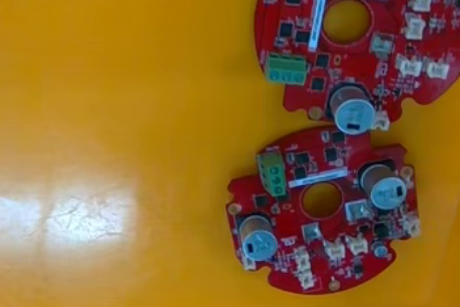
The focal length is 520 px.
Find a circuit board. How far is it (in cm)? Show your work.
Pixel: (270, 215)
Endpoints: (229, 220), (415, 200)
Size in pixels = √((415 − 229)² + (220 − 200)²) = 187 px
Real size ≈ 9.0 cm
Depth = focal length × real size ÷ size in pixels = 520 × 9.0 ÷ 187 = 25.0 cm
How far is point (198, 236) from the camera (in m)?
0.265
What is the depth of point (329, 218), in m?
0.248
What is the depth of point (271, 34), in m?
0.215
